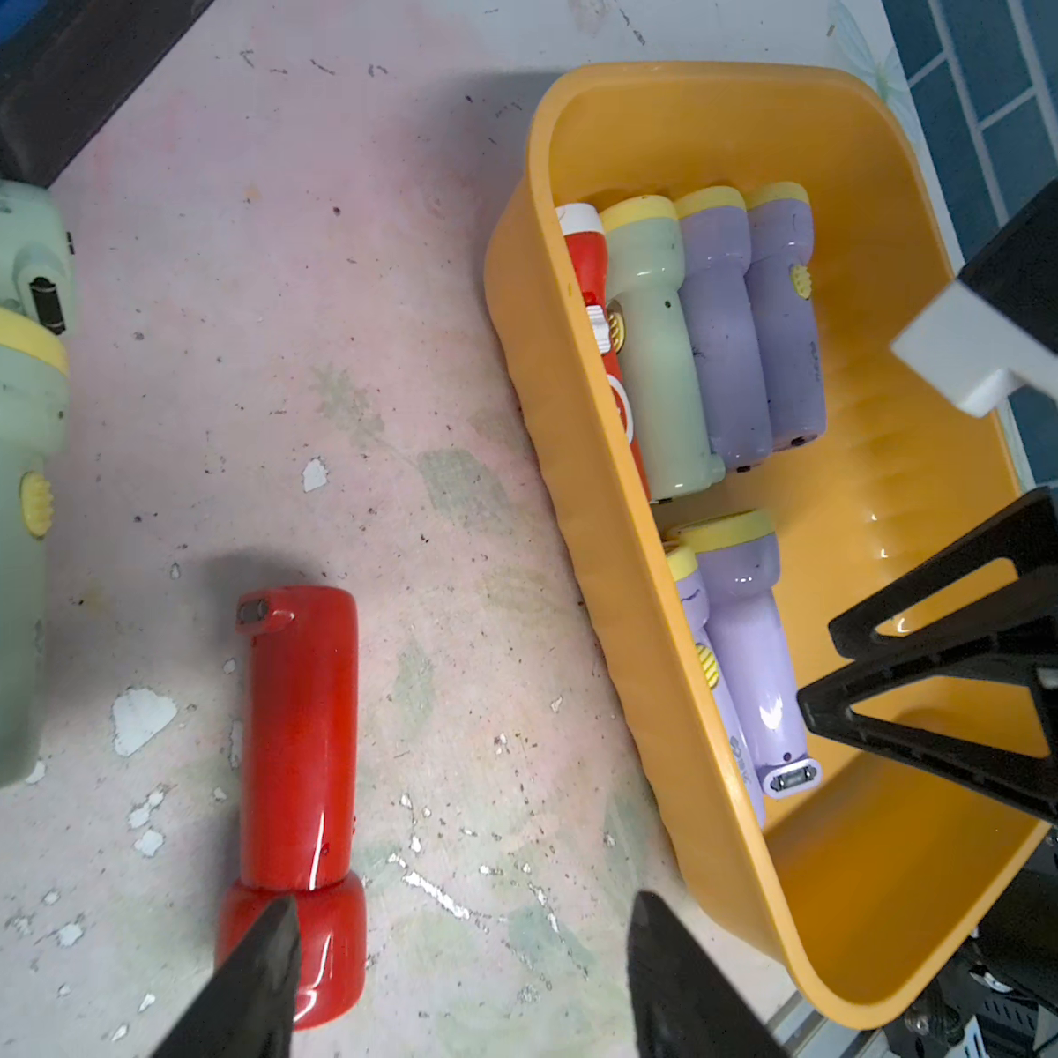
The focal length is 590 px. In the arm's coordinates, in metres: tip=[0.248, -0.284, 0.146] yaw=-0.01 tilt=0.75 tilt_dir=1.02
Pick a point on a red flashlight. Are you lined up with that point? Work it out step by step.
Red flashlight: pixel (298, 732)
Where the gripper would land if lowered straight down: (324, 787)
Error right in the image ≈ -0.008 m
Error up in the image ≈ 0.016 m
Image right, in the arm's axes = (cos(yaw), sin(yaw)) = (cos(-0.01), sin(-0.01)) = (1.000, -0.010)
Image up, in the arm's axes = (-sin(yaw), cos(yaw)) = (0.010, 1.000)
Move = error right × image right + error up × image up = -0.008 × (1.000, -0.010) + 0.016 × (0.010, 1.000) = (-0.008, 0.016) m
Goal = tip + move = (0.248, -0.284) + (-0.008, 0.016) = (0.240, -0.268) m
Distance to move = √((-0.008)² + 0.016²) = 0.018 m
Lined up (within 0.02 m)? 0.018 < 0.02, so yes
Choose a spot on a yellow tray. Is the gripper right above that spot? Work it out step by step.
Yellow tray: pixel (918, 438)
Where the gripper would land if lowered straight down: (324, 787)
Error right in the image ≈ 0.324 m
Error up in the image ≈ 0.151 m
Image right, in the arm's axes = (cos(yaw), sin(yaw)) = (cos(-0.01), sin(-0.01)) = (1.000, -0.010)
Image up, in the arm's axes = (-sin(yaw), cos(yaw)) = (0.010, 1.000)
Move = error right × image right + error up × image up = 0.324 × (1.000, -0.010) + 0.151 × (0.010, 1.000) = (0.326, 0.148) m
Goal = tip + move = (0.248, -0.284) + (0.326, 0.148) = (0.574, -0.136) m
Distance to move = √(0.326² + 0.148²) = 0.358 m
Lined up (within 0.02 m)? 0.358 ≥ 0.02, so no
